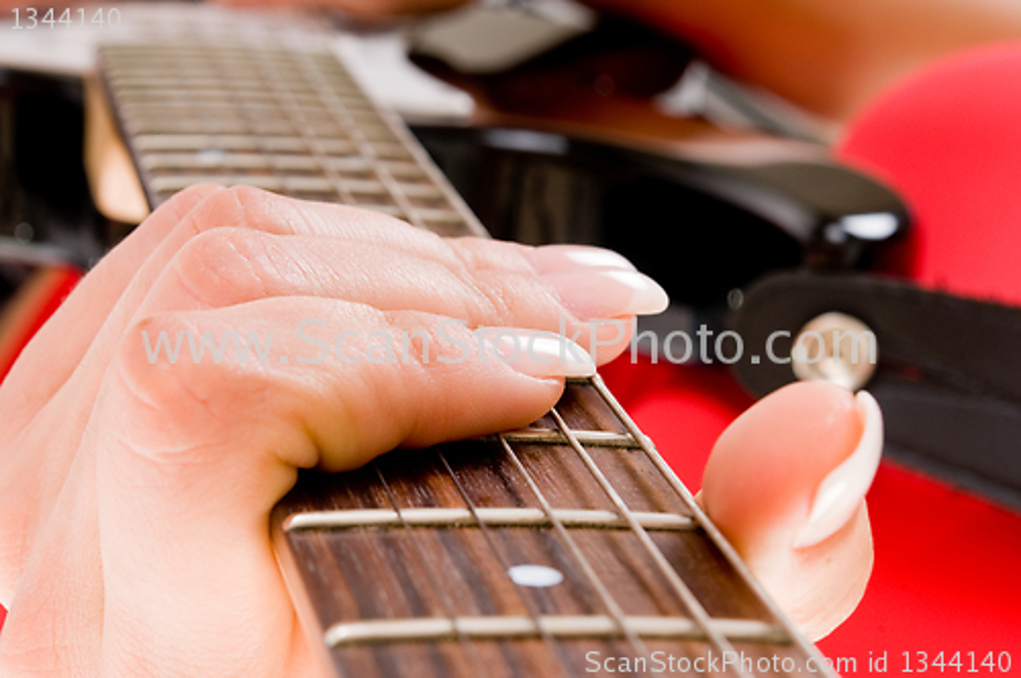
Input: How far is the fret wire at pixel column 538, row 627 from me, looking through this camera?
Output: 14.7 centimetres
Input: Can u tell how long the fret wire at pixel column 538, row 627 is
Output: 4.5 centimetres
